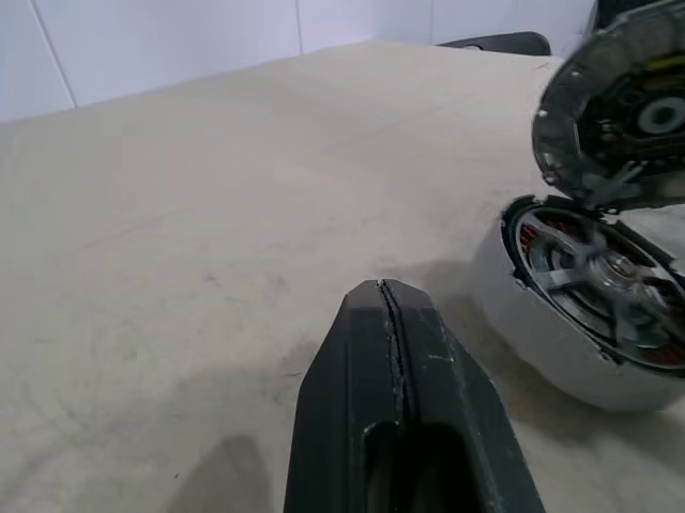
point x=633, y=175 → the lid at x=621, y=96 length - 1.3 inches.
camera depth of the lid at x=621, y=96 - 6.0 inches.
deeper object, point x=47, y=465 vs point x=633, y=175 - Point x=633, y=175.
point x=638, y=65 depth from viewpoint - 5.7 inches.
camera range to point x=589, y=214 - 7.1 inches.
